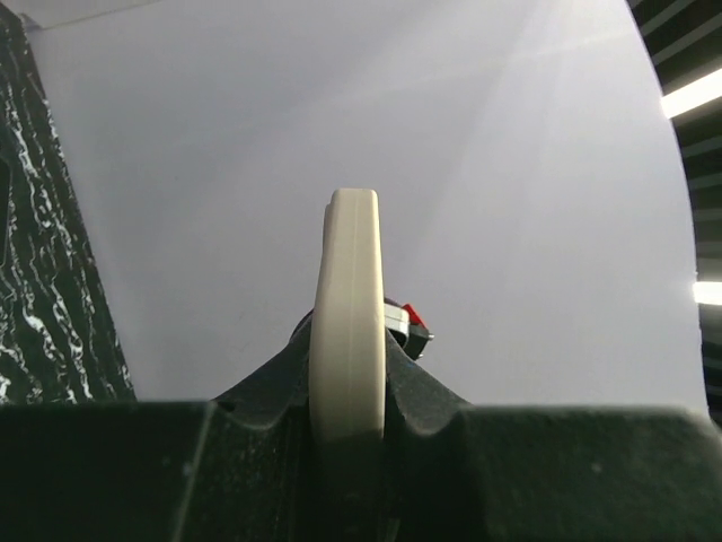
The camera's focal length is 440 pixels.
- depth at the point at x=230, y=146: 72 cm
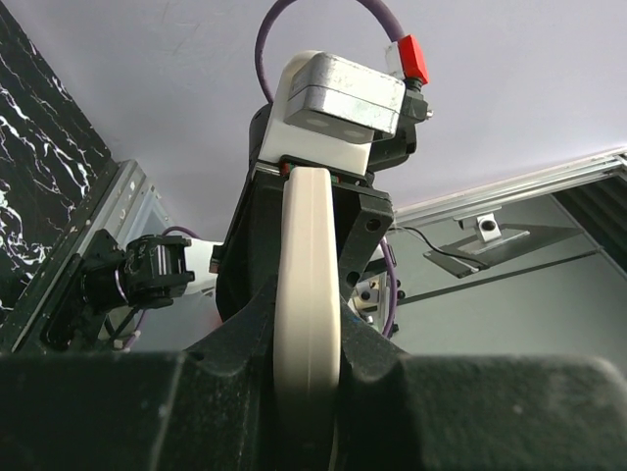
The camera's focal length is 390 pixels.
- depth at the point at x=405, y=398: 3 cm
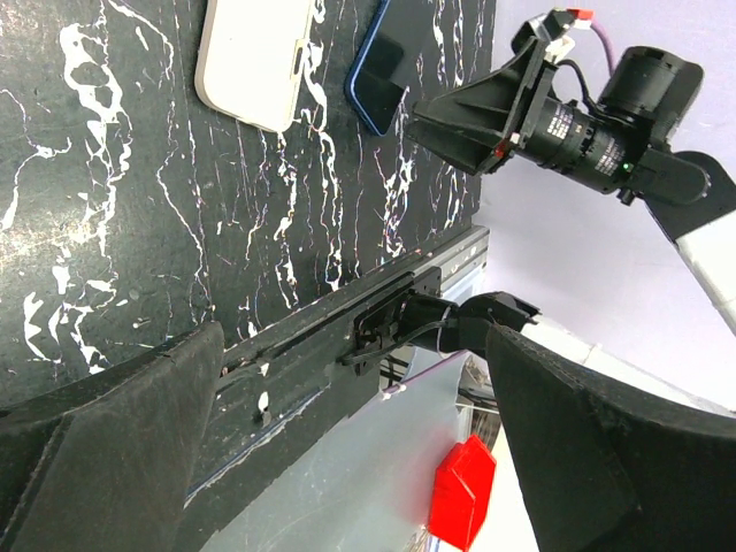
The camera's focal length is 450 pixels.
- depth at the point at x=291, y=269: 37 cm
